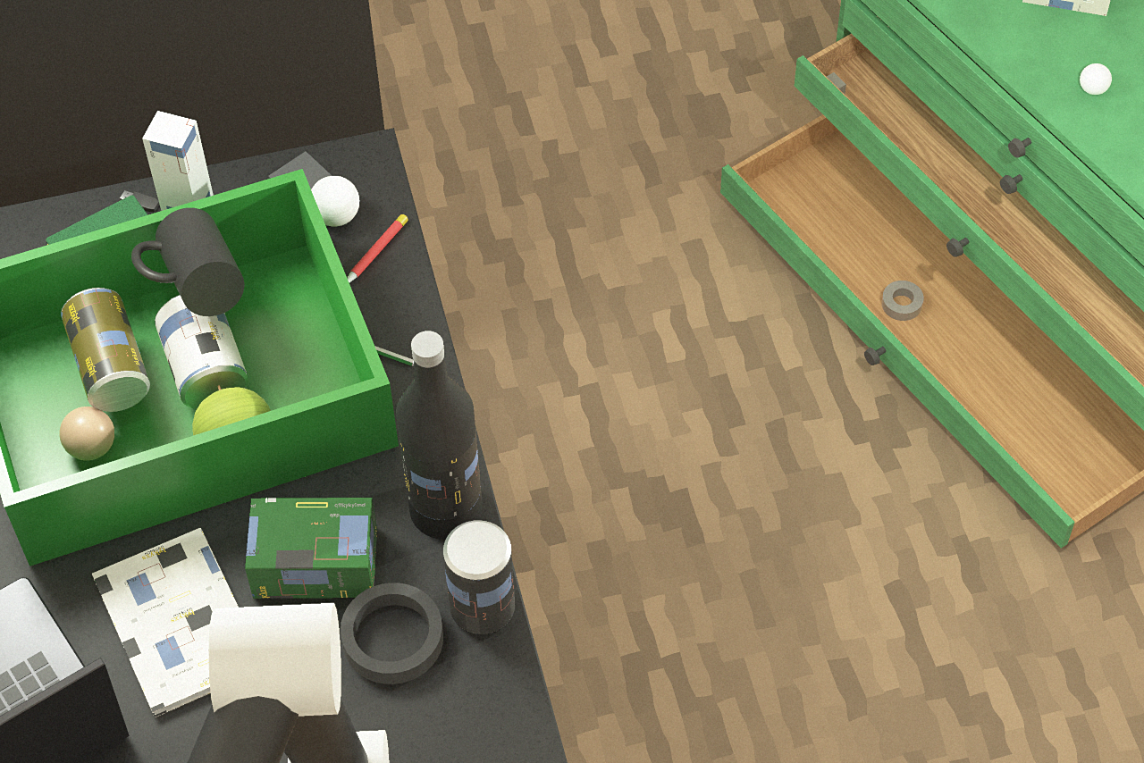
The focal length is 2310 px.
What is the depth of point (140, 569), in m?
2.35
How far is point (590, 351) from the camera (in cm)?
346.5
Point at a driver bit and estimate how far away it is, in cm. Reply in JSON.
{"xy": [394, 356], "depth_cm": 250.3}
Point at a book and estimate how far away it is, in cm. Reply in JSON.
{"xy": [167, 616], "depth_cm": 232.4}
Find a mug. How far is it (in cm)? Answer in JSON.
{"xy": [194, 262], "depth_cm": 238.9}
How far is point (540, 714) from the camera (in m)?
2.27
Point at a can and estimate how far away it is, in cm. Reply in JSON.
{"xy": [198, 352], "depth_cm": 242.4}
